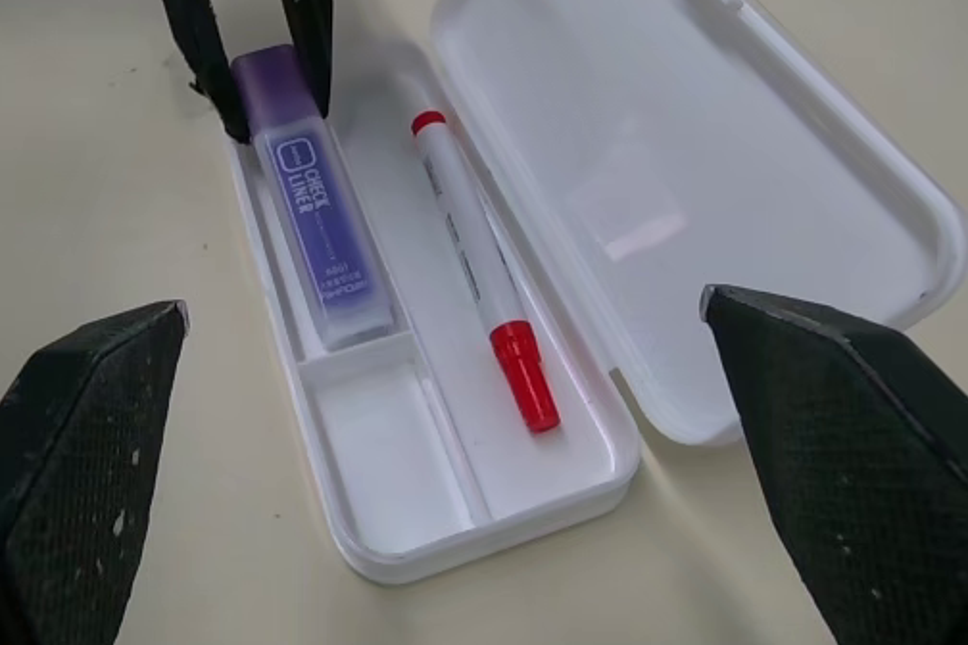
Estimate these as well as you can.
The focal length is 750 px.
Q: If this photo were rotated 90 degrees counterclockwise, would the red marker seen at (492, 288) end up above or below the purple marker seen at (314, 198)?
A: Above.
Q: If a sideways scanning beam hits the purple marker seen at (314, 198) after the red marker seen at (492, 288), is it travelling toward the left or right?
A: Left.
